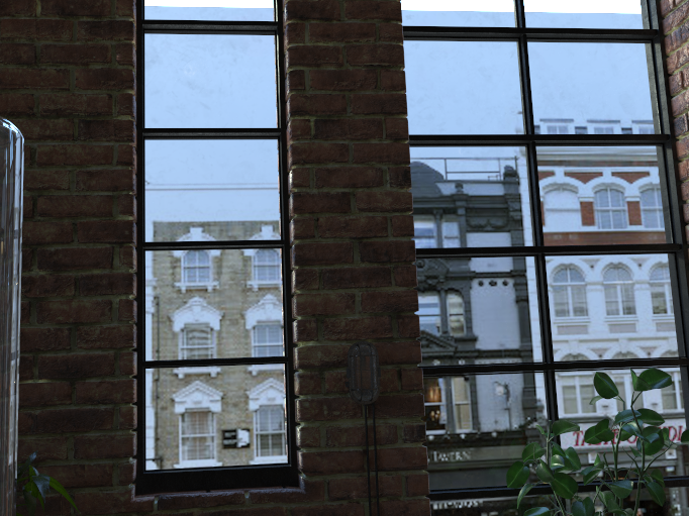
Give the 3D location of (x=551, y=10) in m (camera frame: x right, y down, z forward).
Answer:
(0.65, -0.78, 2.81)

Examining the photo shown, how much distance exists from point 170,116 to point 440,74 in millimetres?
849

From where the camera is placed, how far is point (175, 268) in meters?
2.36

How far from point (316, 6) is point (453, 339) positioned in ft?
3.35

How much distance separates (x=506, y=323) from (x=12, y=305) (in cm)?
234

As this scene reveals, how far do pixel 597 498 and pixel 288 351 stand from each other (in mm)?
1014

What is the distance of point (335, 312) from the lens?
7.43ft

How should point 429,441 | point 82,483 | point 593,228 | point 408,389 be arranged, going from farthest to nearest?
1. point 593,228
2. point 429,441
3. point 408,389
4. point 82,483

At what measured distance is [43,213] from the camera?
85.8 inches

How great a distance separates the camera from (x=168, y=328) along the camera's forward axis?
2334mm

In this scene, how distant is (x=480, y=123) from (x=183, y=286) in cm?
103

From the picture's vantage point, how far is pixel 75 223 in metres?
2.20

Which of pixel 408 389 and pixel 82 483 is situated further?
pixel 408 389

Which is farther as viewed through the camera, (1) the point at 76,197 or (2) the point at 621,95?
(2) the point at 621,95

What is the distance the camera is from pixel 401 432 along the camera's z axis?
2259mm

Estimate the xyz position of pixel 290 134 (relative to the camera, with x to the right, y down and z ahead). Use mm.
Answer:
(-143, -325, 2332)

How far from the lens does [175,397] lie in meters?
2.31

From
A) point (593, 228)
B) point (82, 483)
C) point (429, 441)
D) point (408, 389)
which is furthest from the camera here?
point (593, 228)

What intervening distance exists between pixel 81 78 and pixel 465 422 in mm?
1420

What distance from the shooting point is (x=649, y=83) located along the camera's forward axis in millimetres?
2826

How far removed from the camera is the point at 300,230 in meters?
2.28

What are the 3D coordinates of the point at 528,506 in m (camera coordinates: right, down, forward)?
(0.52, 0.70, 2.57)
